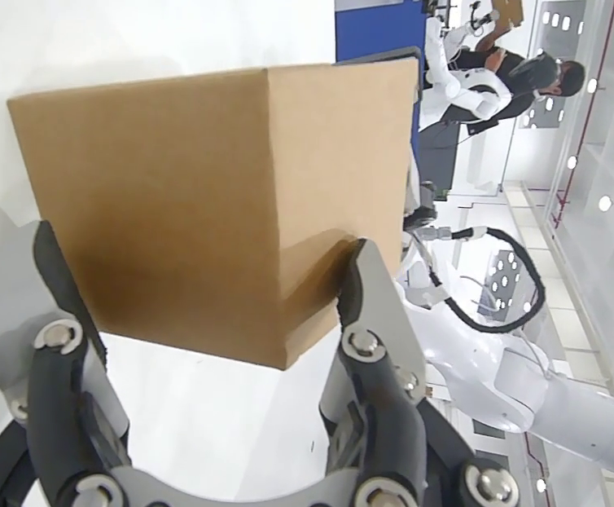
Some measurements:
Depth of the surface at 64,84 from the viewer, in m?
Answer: 0.117 m
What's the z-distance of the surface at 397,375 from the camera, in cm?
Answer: 8.9 cm
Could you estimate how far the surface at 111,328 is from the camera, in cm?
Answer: 12.3 cm
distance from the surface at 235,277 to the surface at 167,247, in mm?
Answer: 21 mm
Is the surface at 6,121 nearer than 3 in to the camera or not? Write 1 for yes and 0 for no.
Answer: 0
